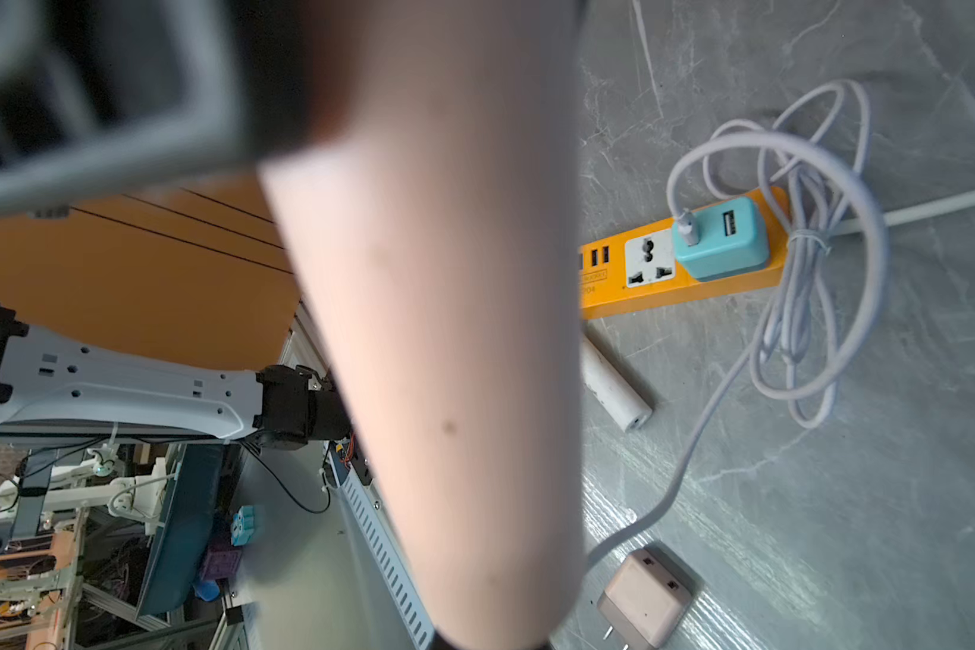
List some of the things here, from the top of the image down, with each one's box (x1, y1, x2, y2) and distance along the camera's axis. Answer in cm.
- orange power strip: [580, 187, 790, 320]; 30.5 cm
- turquoise USB charger: [672, 197, 769, 282]; 21.3 cm
- white cylinder: [581, 335, 653, 431]; 28.7 cm

